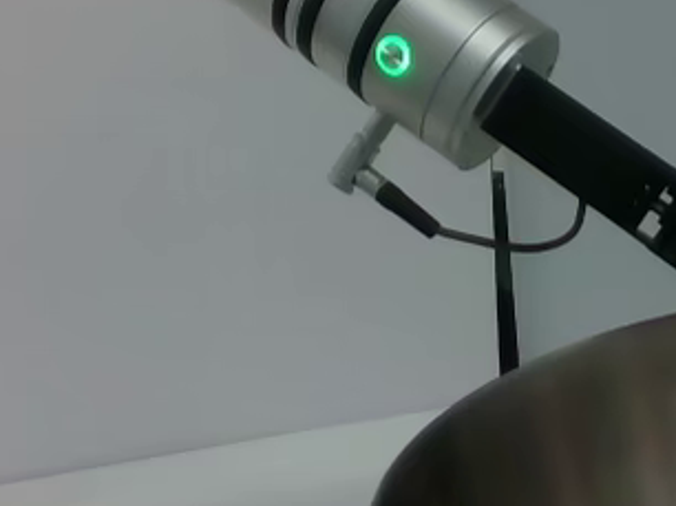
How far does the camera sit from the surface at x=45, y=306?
31.9 inches
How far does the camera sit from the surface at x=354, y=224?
35.6 inches
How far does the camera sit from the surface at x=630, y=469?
17.5 inches
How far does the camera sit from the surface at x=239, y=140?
33.9 inches
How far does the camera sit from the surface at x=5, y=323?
31.5 inches
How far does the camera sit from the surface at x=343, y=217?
35.4 inches
